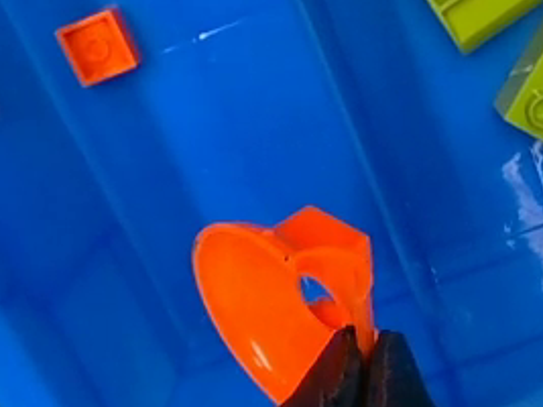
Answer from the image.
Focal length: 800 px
How far does the camera sit from the small orange square plate located at (94, 45)? Use centimetres.
Around 23 centimeters.
depth check: the round orange lego located at (265, 298) beyond point (314, 13)? Reply YES or NO.
NO.
How far away from the viewer does point (497, 94) sit? Use centimetres.
Around 23 centimeters.
From this vantage point, how far off is point (489, 292)? Use centimetres.
Around 22 centimeters.
For this image, determine the depth of point (186, 363). Use centimetres.
Around 25 centimeters.
What's the length of the vector from point (110, 292) to the round orange lego located at (265, 298)? Use centimetres.
Around 8 centimeters.
